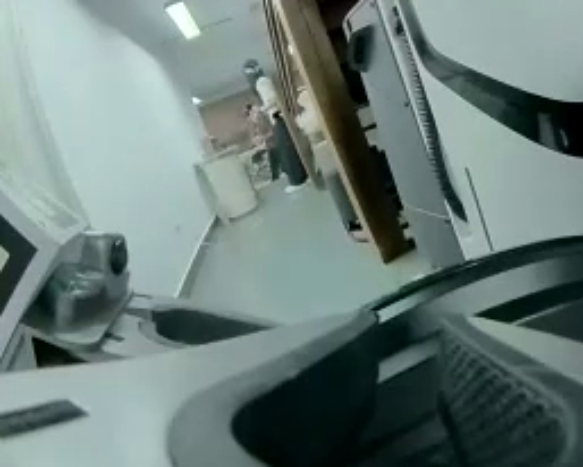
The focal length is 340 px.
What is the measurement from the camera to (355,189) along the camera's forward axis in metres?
1.574

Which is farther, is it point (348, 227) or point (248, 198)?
point (248, 198)

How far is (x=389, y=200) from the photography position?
5.205 feet

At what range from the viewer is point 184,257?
10.707 ft

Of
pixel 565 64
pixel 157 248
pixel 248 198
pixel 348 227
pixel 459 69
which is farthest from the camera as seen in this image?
pixel 248 198

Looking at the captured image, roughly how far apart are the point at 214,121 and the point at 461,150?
601.5cm

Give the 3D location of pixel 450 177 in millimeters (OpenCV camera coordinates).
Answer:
(336, -113, 678)

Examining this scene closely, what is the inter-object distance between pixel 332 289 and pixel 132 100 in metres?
2.922

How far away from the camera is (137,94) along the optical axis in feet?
11.747

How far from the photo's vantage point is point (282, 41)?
205.7cm

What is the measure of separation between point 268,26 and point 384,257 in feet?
5.831

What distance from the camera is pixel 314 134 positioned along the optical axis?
1919 millimetres

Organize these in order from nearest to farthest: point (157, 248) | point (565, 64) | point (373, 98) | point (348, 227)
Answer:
point (565, 64) → point (373, 98) → point (348, 227) → point (157, 248)

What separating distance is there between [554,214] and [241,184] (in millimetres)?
4030

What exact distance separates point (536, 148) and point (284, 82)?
2588mm

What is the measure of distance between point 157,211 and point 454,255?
282.5cm

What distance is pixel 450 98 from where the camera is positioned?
561 mm

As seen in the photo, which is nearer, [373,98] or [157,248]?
[373,98]

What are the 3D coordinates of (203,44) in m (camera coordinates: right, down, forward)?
(-1.690, -3.095, 5.536)

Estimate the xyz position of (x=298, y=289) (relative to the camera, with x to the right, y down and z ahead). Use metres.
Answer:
(0.032, 0.303, 1.962)

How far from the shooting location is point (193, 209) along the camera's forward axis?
393.7cm

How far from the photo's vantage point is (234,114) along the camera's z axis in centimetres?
606.7

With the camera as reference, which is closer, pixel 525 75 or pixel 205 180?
pixel 525 75
